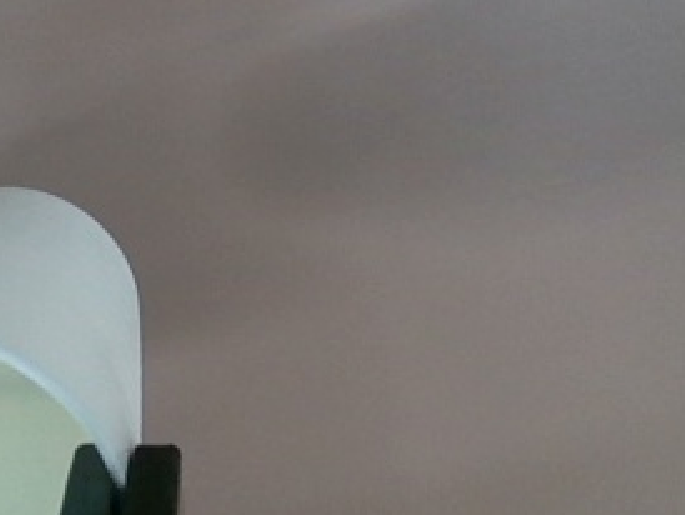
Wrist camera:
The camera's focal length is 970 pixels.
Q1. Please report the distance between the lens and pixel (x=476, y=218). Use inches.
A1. Estimated at 12.9 in.

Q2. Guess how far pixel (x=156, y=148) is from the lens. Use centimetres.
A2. The depth is 31.3 cm.

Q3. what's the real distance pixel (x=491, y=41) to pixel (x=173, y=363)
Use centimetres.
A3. 15.3 cm or so.

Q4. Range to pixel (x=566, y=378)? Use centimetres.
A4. Roughly 34.9 cm.

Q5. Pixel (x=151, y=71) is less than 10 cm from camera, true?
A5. No

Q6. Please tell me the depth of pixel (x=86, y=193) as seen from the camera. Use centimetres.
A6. Close to 31.8 cm.

